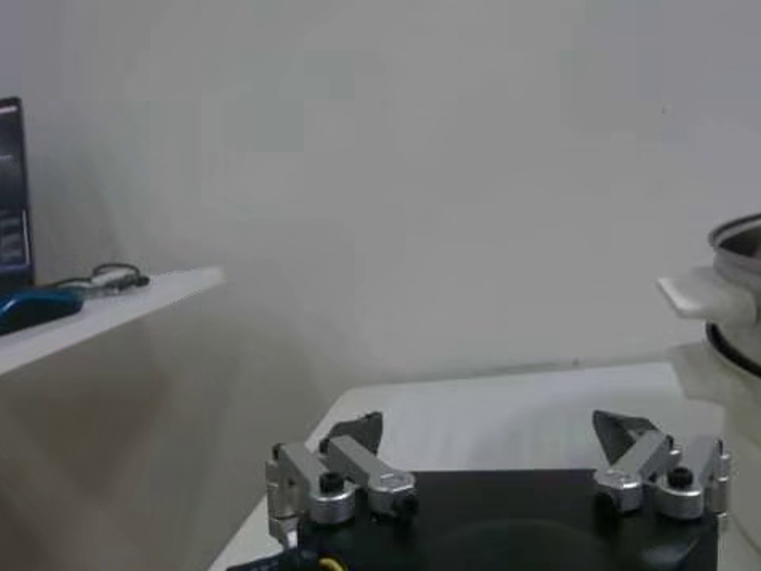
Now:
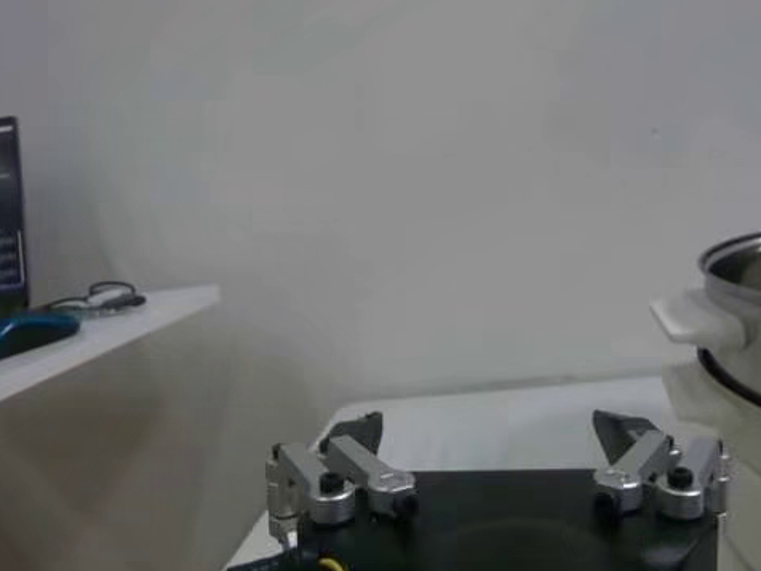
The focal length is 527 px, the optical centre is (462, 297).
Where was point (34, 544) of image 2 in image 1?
[42, 525]
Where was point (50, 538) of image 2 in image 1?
[57, 519]
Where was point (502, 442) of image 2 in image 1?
[507, 425]
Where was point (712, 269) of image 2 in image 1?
[722, 245]
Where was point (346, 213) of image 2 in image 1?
[350, 195]
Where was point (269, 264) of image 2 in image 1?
[273, 247]
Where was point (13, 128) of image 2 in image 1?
[17, 109]
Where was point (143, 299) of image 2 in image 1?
[147, 280]
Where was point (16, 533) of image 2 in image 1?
[25, 514]
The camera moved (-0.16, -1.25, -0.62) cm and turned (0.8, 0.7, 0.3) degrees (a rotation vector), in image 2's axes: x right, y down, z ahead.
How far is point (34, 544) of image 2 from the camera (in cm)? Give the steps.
Match in image 1: (42, 525)
Lens distortion: small
Corrected for the turn = (42, 525) rotated by (-0.8, -0.7, -0.3) degrees = (30, 538)
Parallax in y = 538 - 544 = -6 px, too small to triangulate
Depth ~ 94.2 cm
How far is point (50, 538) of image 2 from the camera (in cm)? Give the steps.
Match in image 1: (57, 519)
Lens distortion: small
Corrected for the turn = (57, 519) rotated by (-0.8, -0.7, -0.3) degrees = (45, 532)
Parallax in y = 532 - 538 = -6 px, too small to triangulate
Depth ~ 93.5 cm
